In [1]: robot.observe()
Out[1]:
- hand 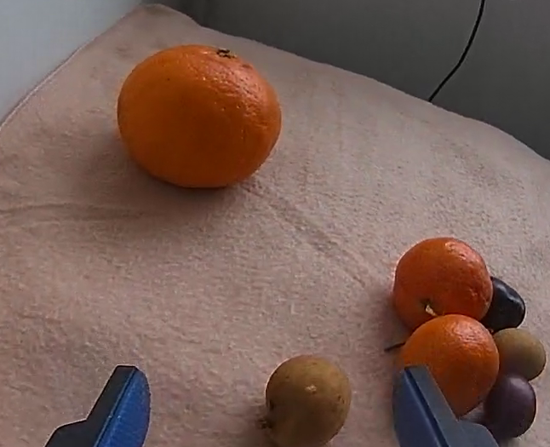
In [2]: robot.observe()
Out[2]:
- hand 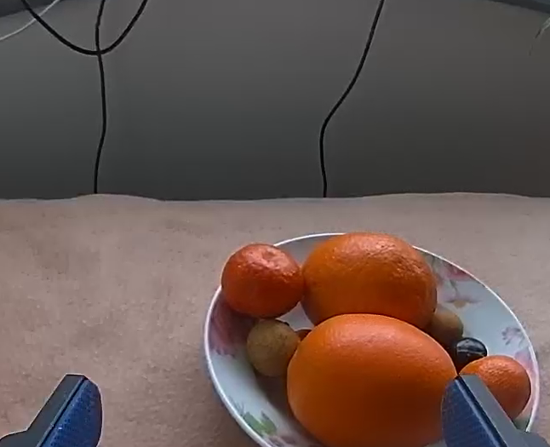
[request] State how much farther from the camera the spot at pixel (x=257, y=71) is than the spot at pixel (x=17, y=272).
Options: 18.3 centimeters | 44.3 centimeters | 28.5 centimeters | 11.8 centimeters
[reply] 18.3 centimeters
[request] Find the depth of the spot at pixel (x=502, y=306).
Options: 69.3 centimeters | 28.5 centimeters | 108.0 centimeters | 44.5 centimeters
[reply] 28.5 centimeters
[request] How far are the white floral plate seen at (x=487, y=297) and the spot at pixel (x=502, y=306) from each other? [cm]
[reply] 1.1 centimeters
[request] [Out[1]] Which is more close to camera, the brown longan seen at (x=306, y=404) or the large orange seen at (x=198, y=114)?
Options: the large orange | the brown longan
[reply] the brown longan
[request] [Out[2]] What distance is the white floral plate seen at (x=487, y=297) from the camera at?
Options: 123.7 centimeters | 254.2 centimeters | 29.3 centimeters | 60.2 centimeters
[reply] 29.3 centimeters
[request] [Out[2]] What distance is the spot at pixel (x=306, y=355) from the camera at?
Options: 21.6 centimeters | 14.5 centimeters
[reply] 21.6 centimeters
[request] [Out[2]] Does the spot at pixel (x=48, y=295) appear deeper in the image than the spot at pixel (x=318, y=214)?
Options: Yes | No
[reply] No
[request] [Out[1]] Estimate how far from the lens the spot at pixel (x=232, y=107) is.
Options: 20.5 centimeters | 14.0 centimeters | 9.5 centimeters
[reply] 20.5 centimeters
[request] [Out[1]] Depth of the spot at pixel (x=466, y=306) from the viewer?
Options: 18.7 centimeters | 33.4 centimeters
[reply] 18.7 centimeters
